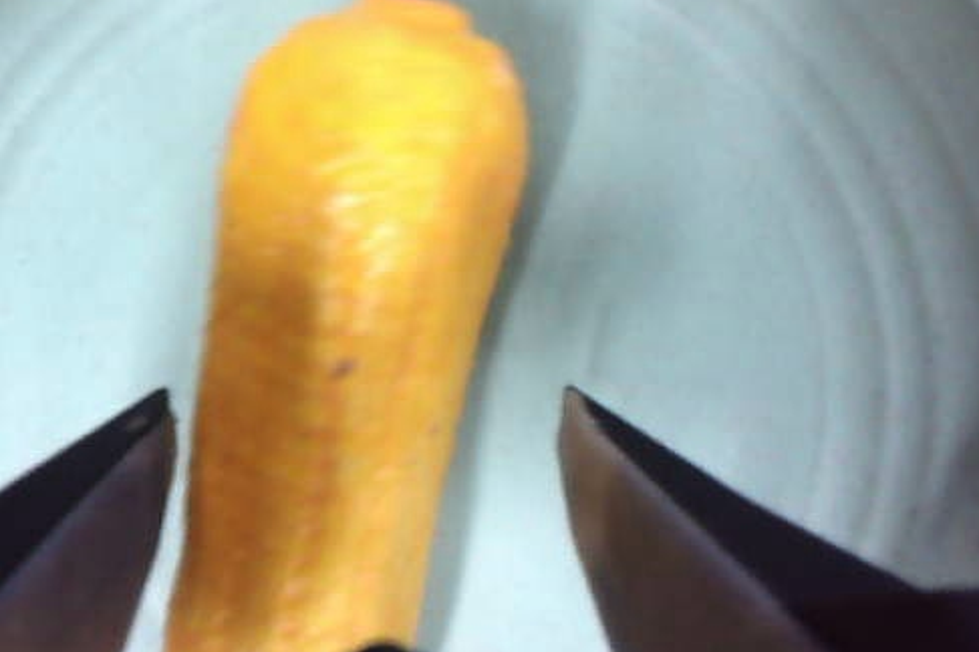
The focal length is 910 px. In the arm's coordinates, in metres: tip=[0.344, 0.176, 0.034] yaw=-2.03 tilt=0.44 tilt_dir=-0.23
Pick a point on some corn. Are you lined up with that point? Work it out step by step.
Corn: pixel (355, 361)
Going straight down, the gripper lands at: (367, 412)
Gap right in the image ≈ 0.000 m
Gap up in the image ≈ 0.009 m
Image right, in the arm's axes = (cos(yaw), sin(yaw)) = (cos(-2.03), sin(-2.03)) = (-0.443, -0.896)
Image up, in the arm's axes = (-sin(yaw), cos(yaw)) = (0.896, -0.443)
Move = gap right · image right + gap up · image up = 0.000 · (-0.443, -0.896) + 0.009 · (0.896, -0.443) = (0.008, -0.004) m
Target = tip + move = (0.344, 0.176) + (0.008, -0.004) = (0.352, 0.172) m
Length of the move = √(0.008² + (-0.004)²) = 0.009 m
Lined up (within 0.02 m)? 0.009 < 0.02, so yes
